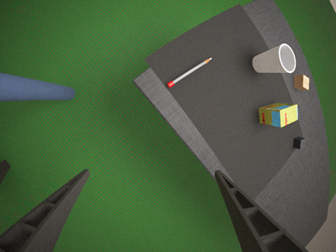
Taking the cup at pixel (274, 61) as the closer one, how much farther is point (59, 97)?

Approx. 17.7 in.

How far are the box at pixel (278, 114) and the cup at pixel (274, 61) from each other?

Approx. 5.1 in.

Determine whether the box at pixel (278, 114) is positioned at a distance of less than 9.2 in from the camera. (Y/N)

N.

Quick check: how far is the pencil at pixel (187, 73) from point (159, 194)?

Approx. 43.6 in.

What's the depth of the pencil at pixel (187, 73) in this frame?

Approx. 13.4 in.

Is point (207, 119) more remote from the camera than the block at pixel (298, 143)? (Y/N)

N.

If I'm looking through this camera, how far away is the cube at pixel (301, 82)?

Approx. 15.9 in.

